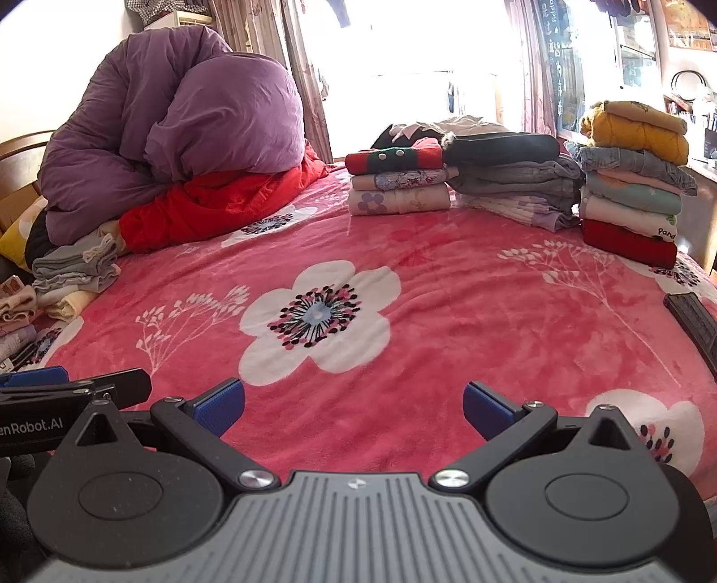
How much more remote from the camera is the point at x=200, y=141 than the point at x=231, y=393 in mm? around 521 mm
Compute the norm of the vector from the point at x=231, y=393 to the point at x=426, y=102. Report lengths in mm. around 3592 mm
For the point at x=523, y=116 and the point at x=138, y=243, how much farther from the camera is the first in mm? around 1105 mm
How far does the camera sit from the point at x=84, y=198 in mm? around 598 mm
